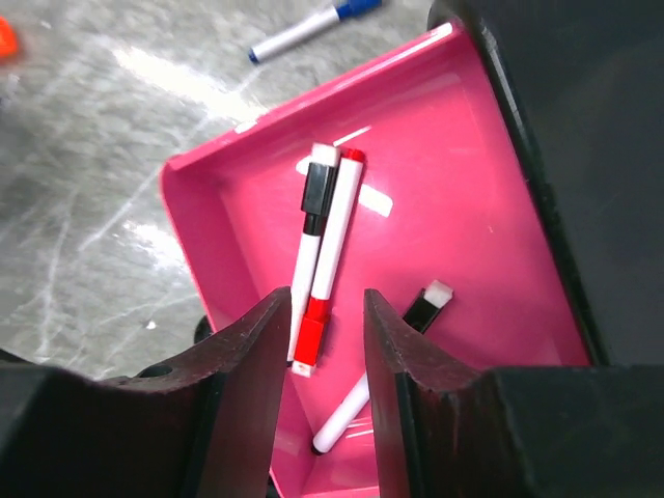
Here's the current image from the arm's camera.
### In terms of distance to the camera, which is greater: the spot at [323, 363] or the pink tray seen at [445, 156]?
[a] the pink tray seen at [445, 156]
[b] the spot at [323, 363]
[b]

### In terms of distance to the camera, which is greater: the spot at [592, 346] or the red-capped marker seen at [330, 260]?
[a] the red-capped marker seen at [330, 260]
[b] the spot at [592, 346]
[a]

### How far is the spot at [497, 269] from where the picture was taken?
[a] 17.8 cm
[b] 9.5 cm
[a]

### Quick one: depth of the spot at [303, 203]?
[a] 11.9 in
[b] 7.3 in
[b]

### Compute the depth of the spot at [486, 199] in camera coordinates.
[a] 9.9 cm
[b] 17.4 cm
[b]

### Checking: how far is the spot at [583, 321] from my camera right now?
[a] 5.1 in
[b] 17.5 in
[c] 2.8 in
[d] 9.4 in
[a]

